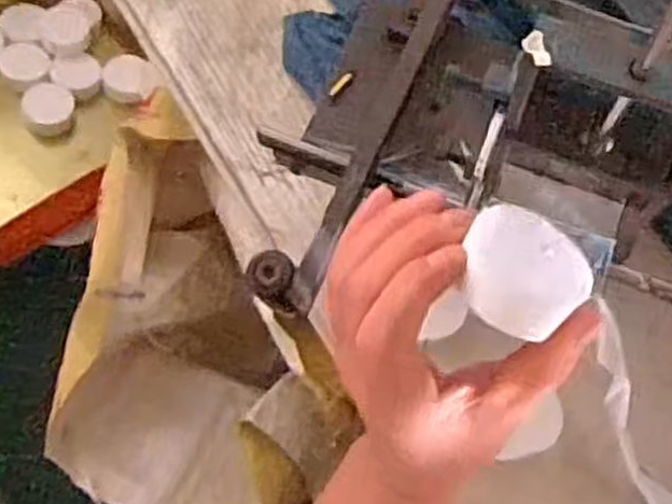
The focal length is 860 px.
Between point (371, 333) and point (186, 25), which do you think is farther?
point (186, 25)

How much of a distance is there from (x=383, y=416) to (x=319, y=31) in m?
0.29

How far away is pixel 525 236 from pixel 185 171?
38.6cm

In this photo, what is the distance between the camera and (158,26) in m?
0.55

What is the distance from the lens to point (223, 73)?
0.54m

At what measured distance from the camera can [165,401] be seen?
634mm

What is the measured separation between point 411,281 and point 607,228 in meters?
0.10

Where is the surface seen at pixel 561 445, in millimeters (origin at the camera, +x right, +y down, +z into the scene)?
(121, 103, 461)

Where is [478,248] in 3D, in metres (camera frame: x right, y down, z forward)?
(0.051, -0.001, 0.305)

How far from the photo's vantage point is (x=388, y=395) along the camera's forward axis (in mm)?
309

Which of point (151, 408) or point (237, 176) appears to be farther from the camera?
point (151, 408)

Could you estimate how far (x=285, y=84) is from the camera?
1.763ft

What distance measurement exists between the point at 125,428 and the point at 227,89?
0.25 meters

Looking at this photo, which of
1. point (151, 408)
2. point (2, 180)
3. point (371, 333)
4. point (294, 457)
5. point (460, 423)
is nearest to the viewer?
point (371, 333)

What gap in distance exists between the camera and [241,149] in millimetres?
522

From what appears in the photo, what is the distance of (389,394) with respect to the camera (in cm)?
30.9

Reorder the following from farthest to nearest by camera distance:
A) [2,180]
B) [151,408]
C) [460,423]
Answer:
[2,180] > [151,408] > [460,423]

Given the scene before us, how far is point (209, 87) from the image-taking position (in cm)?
53.3

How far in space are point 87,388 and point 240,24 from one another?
27.1 centimetres

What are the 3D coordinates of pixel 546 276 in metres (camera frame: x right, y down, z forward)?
(0.077, 0.009, 0.309)

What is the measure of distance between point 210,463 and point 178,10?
1.029 ft

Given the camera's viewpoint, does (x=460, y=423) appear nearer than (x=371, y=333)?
No

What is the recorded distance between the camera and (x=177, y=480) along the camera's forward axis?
0.61m
